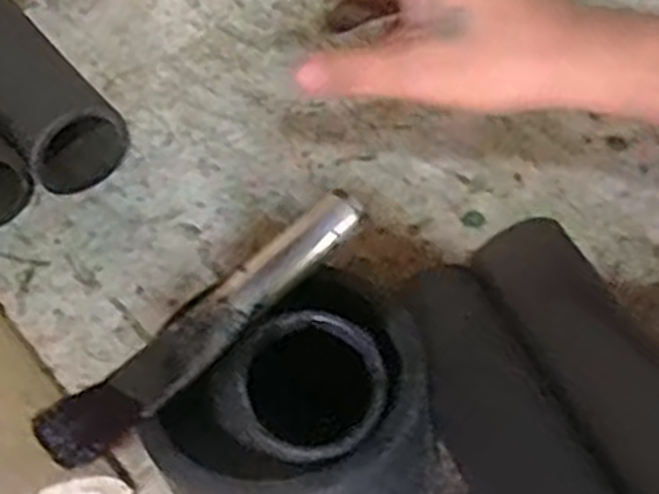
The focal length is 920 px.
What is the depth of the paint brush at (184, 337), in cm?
33.8
